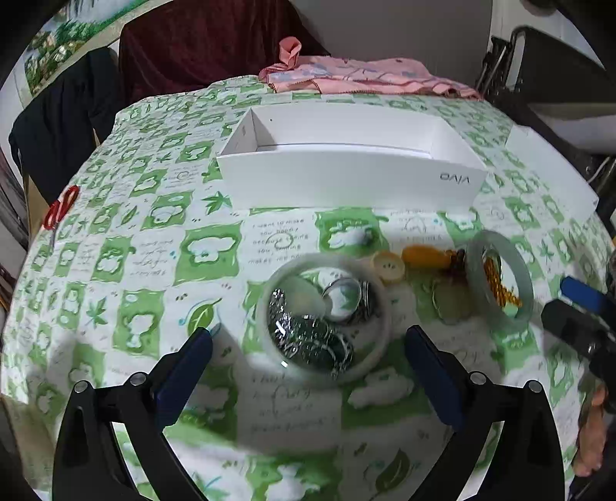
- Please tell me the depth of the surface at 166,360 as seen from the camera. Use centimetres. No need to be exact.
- 8 centimetres or so.
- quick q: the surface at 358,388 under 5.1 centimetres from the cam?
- no
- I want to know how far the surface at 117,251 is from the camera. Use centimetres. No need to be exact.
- It's about 15 centimetres away.
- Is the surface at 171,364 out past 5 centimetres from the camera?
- yes
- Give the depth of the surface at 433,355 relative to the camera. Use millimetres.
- That's 81 millimetres.
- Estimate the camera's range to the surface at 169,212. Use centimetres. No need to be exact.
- I'd say 17 centimetres.
